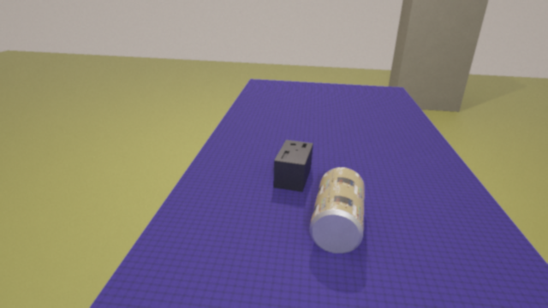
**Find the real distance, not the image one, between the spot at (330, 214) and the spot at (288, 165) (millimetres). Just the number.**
161

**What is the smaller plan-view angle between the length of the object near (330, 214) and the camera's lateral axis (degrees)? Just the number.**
76

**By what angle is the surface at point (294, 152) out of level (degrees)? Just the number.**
0

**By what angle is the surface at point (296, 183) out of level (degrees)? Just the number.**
90

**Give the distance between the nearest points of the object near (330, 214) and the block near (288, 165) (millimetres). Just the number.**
36

